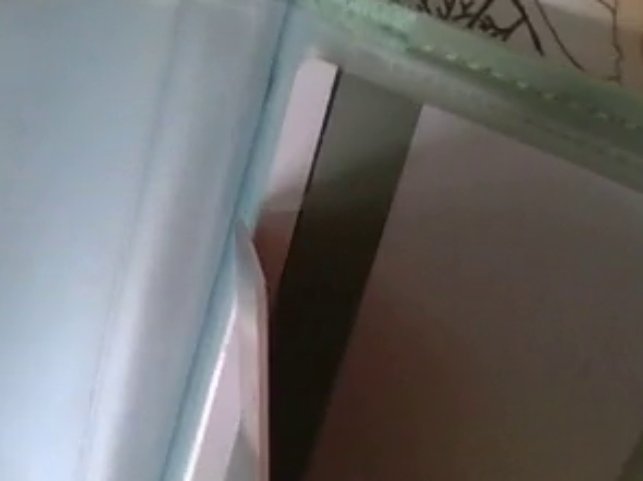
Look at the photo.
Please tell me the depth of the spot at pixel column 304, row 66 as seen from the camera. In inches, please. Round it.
The spot at pixel column 304, row 66 appears at a camera distance of 4 in.
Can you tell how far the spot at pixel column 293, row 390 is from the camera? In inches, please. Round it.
The spot at pixel column 293, row 390 is at a depth of 5 in.
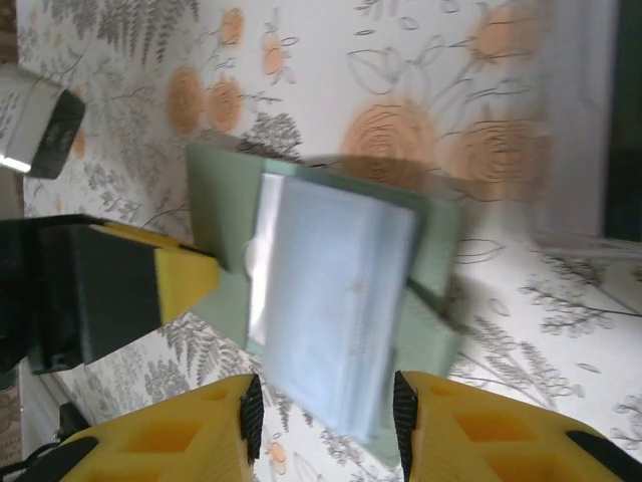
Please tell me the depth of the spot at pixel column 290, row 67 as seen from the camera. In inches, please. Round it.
The spot at pixel column 290, row 67 appears at a camera distance of 7 in.
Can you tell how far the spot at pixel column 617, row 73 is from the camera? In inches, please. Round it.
The spot at pixel column 617, row 73 is at a depth of 3 in.
